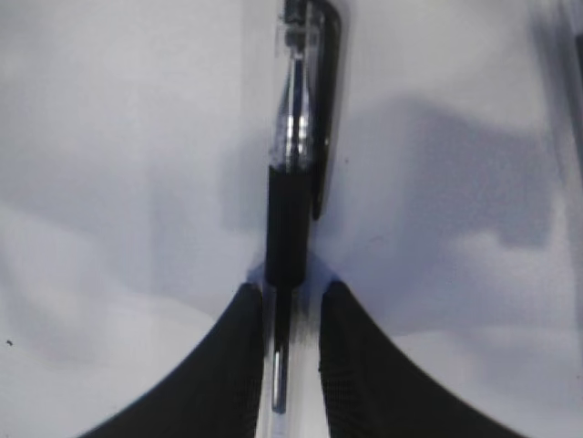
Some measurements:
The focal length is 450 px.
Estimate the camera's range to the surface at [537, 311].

About 0.115 m.

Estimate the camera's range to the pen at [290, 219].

About 0.104 m.

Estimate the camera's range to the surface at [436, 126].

About 0.100 m.

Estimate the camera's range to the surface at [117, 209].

About 0.117 m.

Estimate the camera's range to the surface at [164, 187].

About 0.113 m.

